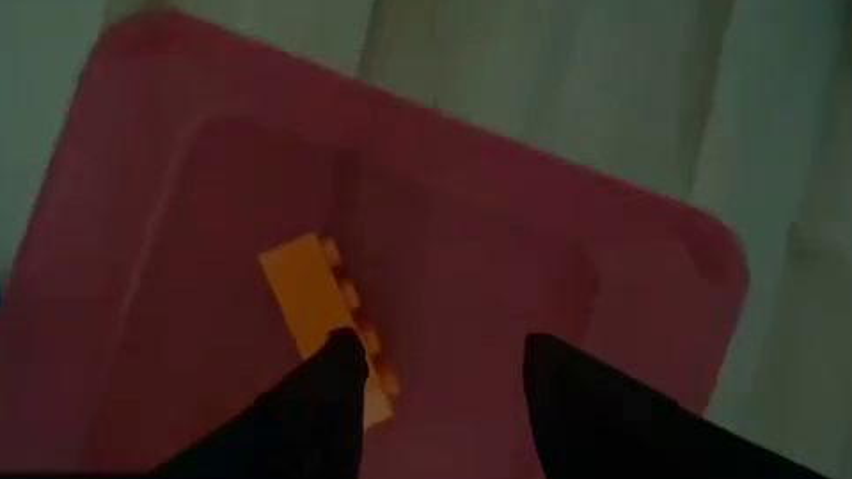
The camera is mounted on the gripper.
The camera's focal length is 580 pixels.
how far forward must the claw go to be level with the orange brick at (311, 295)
7.2 cm
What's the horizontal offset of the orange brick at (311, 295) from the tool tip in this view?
3.9 cm to the left
